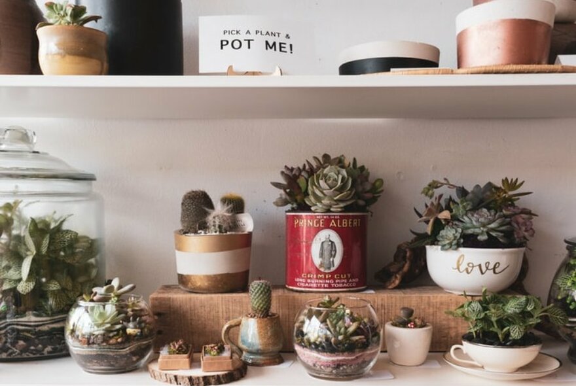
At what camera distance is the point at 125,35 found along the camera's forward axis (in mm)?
713

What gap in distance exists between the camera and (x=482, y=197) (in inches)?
29.9

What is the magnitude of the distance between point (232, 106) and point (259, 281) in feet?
0.82

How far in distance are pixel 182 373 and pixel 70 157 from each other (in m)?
0.42

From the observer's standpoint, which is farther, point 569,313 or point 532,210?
point 532,210

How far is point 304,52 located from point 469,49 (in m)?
0.21

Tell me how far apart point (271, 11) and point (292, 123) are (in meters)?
0.18

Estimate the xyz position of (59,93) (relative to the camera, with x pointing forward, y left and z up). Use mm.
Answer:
(683, 285, 124)

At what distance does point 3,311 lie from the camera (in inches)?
27.1

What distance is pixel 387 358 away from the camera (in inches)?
28.5

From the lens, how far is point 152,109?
0.79 metres

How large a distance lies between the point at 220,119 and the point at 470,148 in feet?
1.31

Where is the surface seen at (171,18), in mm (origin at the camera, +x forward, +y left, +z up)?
(739, 158, 236)

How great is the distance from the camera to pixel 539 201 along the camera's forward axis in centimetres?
86

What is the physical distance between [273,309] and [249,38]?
0.36 metres

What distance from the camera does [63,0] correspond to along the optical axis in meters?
0.84

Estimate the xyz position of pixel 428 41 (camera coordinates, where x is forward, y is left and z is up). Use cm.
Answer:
(87, -22, 24)

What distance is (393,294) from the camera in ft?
2.44

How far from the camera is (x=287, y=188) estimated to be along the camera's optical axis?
2.53 feet

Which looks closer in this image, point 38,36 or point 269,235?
point 38,36
